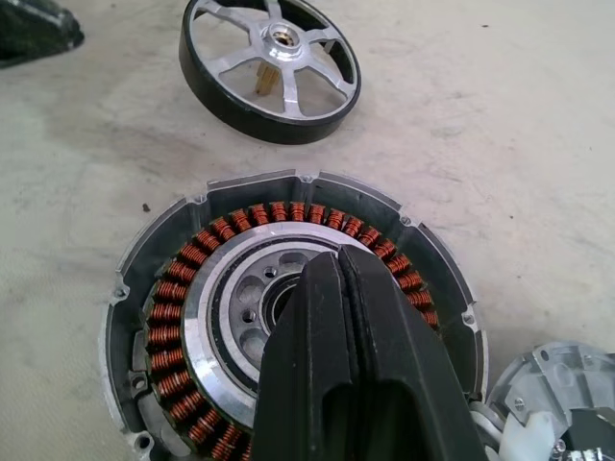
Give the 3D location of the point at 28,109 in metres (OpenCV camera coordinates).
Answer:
(-0.097, -0.043, 0.130)

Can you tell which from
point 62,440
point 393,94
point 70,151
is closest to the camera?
point 62,440

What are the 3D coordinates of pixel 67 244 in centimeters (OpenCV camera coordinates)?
(-6.9, 0.4, 10.8)

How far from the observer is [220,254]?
0.104 m

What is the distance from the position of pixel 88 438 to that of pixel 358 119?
0.144m

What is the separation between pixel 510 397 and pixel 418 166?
0.092 m

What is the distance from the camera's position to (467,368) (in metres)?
0.099

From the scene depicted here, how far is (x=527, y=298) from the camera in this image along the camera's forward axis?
13.5 centimetres

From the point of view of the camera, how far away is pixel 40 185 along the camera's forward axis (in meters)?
0.116

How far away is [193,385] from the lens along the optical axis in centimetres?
8.4

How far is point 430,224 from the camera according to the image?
138 mm

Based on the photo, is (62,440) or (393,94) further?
(393,94)

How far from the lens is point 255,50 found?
0.135 m

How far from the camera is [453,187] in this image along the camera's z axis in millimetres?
153

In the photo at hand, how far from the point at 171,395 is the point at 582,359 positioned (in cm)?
10.7

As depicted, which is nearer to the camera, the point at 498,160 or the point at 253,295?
the point at 253,295

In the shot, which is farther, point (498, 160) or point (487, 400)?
point (498, 160)

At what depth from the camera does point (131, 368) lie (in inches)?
3.64

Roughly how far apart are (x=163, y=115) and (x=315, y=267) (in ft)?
0.314

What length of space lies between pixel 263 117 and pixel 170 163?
36 millimetres

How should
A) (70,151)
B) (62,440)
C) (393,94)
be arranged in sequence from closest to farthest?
(62,440) → (70,151) → (393,94)

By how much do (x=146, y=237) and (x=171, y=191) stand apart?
2.6 cm

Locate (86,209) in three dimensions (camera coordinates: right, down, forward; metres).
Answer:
(-0.067, -0.006, 0.115)
